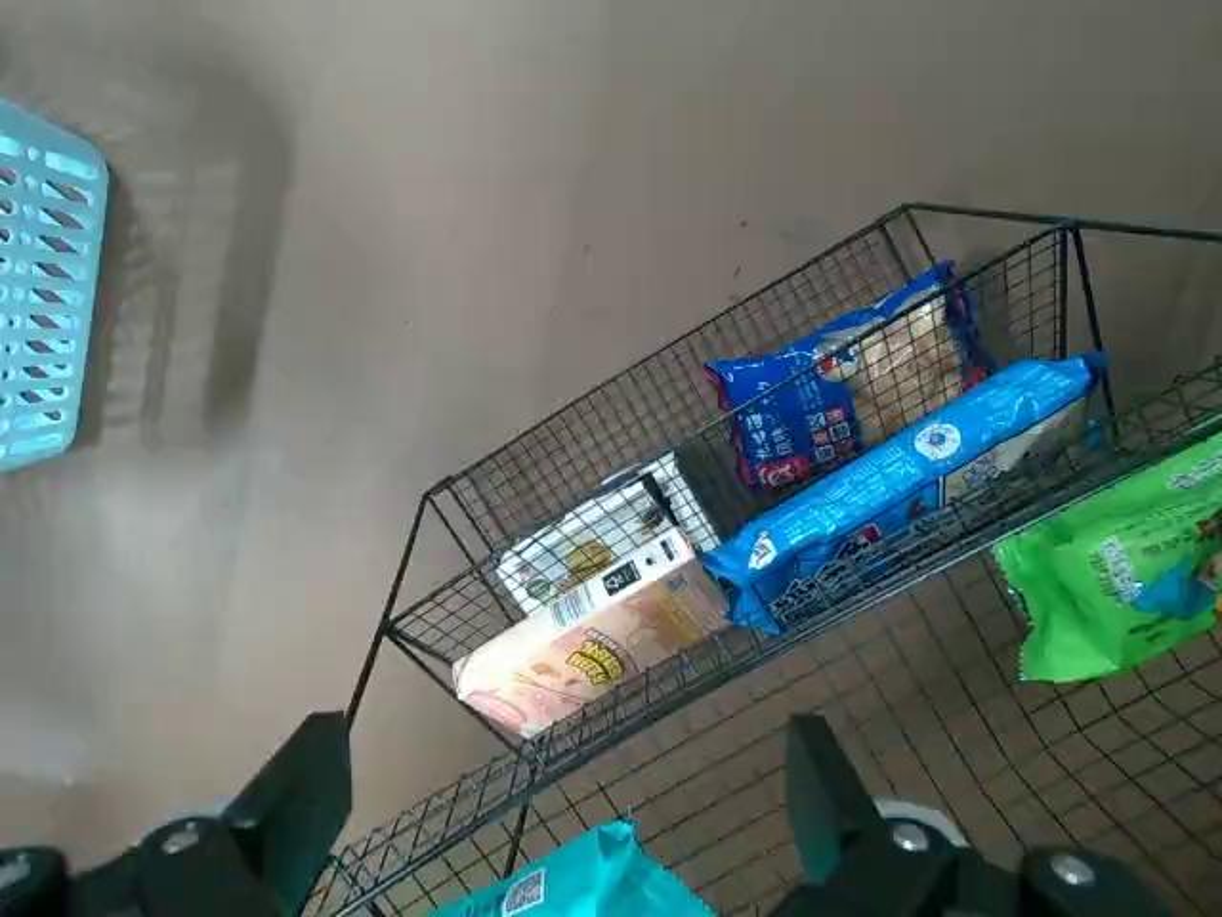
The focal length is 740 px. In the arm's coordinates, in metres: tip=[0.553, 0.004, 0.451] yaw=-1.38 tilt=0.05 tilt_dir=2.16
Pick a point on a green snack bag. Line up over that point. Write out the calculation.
Green snack bag: at (1117, 574)
Where the gripper would land: (630, 455)
Offset right in the image ≈ 0.145 m
Offset up in the image ≈ 0.017 m (measured in the arm's xy plane; from this camera angle, the point appears below the landing spot)
Image right, in the arm's axes = (cos(yaw), sin(yaw)) = (cos(-1.38), sin(-1.38)) = (0.190, -0.982)
Image up, in the arm's axes = (-sin(yaw), cos(yaw)) = (0.982, 0.190)
Move = offset right * image right + offset up * image up = 0.145 * (0.190, -0.982) + 0.017 * (0.982, 0.190) = (0.044, -0.139) m
Goal = tip + move = (0.553, 0.004) + (0.044, -0.139) = (0.597, -0.135) m
Distance to move = sqrt(0.044^2 + (-0.139)^2) = 0.146 m
Already lined up (within 0.02 m)? 0.146 >= 0.02, so no
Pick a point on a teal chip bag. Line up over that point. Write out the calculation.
Teal chip bag: at (596, 877)
Where the gripper would land: (630, 455)
Offset right in the image ≈ -0.001 m
Offset up in the image ≈ -0.091 m
Image right, in the arm's axes = (cos(yaw), sin(yaw)) = (cos(-1.38), sin(-1.38)) = (0.190, -0.982)
Image up, in the arm's axes = (-sin(yaw), cos(yaw)) = (0.982, 0.190)
Move = offset right * image right + offset up * image up = -0.001 * (0.190, -0.982) + (-0.091) * (0.982, 0.190) = (-0.090, -0.016) m
Goal = tip + move = (0.553, 0.004) + (-0.090, -0.016) = (0.463, -0.012) m
Distance to move = sqrt((-0.090)^2 + (-0.016)^2) = 0.091 m
Already lined up (within 0.02 m)? 0.091 >= 0.02, so no
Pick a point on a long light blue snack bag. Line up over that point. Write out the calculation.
Long light blue snack bag: at (1016, 415)
Where the gripper would land: (630, 455)
Offset right in the image ≈ 0.205 m
Offset up in the image ≈ 0.046 m
Image right, in the arm's axes = (cos(yaw), sin(yaw)) = (cos(-1.38), sin(-1.38)) = (0.190, -0.982)
Image up, in the arm's axes = (-sin(yaw), cos(yaw)) = (0.982, 0.190)
Move = offset right * image right + offset up * image up = 0.205 * (0.190, -0.982) + 0.046 * (0.982, 0.190) = (0.084, -0.193) m
Goal = tip + move = (0.553, 0.004) + (0.084, -0.193) = (0.637, -0.189) m
Distance to move = sqrt(0.084^2 + (-0.193)^2) = 0.210 m
Already lined up (within 0.02 m)? 0.210 >= 0.02, so no
